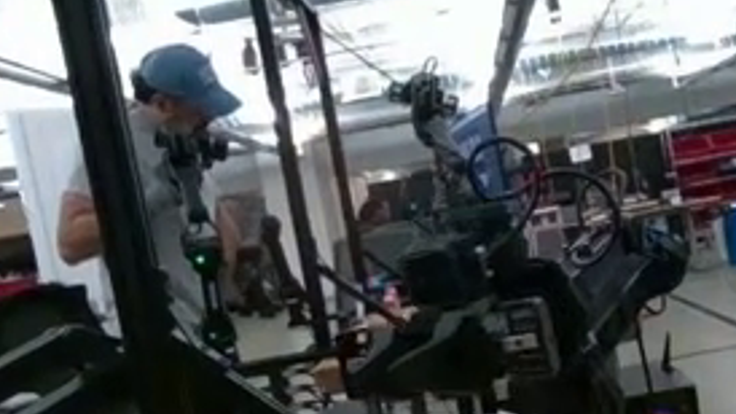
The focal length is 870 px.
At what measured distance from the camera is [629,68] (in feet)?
18.31

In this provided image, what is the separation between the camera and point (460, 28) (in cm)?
537.9

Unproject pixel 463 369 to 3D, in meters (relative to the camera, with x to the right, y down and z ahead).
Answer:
(0.067, 0.114, 0.602)

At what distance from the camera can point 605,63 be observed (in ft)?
18.35

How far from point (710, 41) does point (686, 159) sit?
76.6cm

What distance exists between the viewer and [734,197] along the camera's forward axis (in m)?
5.47

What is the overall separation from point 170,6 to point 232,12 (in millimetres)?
329

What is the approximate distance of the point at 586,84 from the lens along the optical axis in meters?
5.65

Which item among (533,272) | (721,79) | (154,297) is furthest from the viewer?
(721,79)

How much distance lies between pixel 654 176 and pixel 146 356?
5.29 meters

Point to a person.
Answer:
(162, 162)

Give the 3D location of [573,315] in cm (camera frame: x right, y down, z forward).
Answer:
(17.0, 8.9, 70.2)

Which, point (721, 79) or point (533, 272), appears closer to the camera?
point (533, 272)

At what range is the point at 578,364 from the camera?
70.4 cm

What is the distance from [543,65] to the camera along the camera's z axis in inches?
221.72

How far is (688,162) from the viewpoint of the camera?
5.58 meters

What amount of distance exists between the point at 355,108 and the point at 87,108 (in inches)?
184.39
